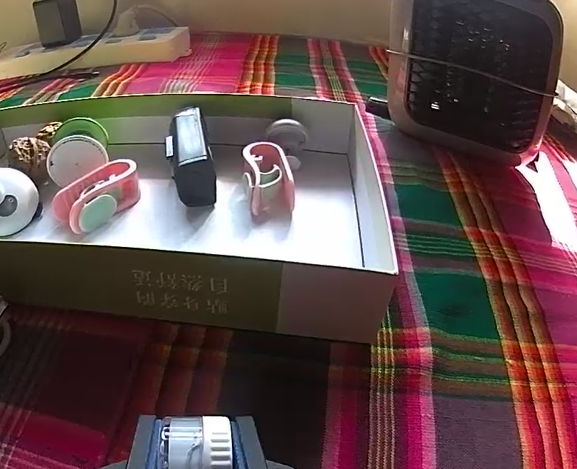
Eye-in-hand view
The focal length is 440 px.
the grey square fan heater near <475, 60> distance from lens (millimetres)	250
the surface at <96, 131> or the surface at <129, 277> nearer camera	surface at <129, 277>
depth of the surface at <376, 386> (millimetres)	146
